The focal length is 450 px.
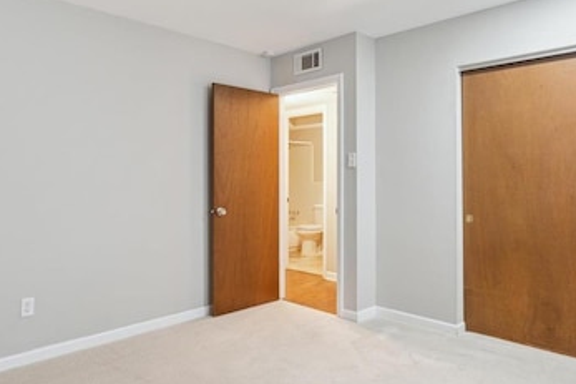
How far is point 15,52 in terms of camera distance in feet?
9.84

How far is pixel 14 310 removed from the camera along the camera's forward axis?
3052 mm

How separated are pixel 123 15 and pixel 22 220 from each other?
1.70 meters

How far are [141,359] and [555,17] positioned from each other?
3655 millimetres

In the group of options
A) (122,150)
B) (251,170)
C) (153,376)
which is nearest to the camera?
(153,376)

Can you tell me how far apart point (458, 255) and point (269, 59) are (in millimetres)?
2672

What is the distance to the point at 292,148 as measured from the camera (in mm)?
7300

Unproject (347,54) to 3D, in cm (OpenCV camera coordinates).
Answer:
(53, -123, 392)

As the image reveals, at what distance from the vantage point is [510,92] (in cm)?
324

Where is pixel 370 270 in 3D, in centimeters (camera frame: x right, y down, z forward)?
(75, 69, 403)

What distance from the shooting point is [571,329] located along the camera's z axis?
3.02m

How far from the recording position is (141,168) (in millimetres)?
3673

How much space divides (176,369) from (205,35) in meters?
2.73

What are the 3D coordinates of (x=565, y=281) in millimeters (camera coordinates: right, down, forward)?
(1897, 607, 3043)

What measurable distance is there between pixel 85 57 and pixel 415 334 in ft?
10.8

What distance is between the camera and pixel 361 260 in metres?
3.92

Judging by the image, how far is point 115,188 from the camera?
11.6 feet

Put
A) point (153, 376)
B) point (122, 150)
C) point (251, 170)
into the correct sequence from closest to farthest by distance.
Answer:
point (153, 376) → point (122, 150) → point (251, 170)

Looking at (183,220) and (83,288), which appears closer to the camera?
(83,288)

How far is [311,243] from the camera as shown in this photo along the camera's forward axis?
686 cm

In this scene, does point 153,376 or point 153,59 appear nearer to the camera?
point 153,376

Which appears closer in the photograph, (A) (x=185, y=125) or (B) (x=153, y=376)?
(B) (x=153, y=376)

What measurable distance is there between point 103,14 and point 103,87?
0.56m
